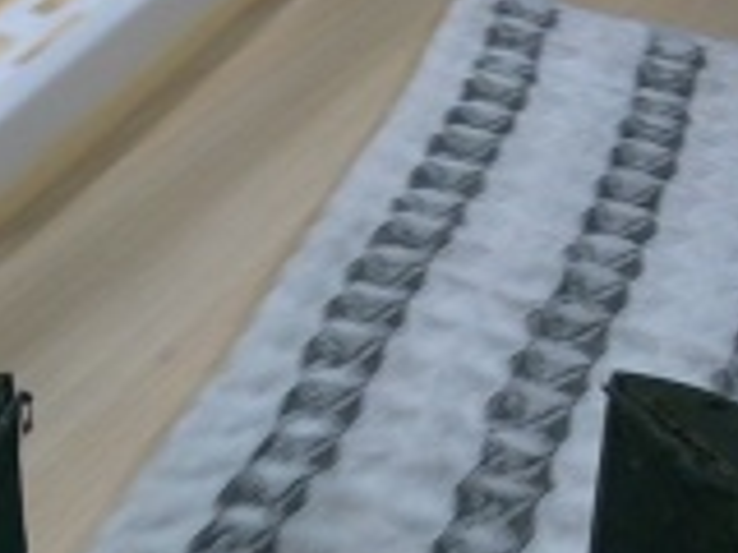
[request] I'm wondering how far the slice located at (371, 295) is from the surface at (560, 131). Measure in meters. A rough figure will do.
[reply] This image doesn't seem to have a slice in it.
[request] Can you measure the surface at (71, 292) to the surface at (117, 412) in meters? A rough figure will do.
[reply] 0.03 meters
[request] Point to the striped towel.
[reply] (638, 278)
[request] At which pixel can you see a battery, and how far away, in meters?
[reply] I can't find the battery in this picture.
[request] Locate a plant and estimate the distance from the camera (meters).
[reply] I can't answer that: there isn't a plant in the photo.
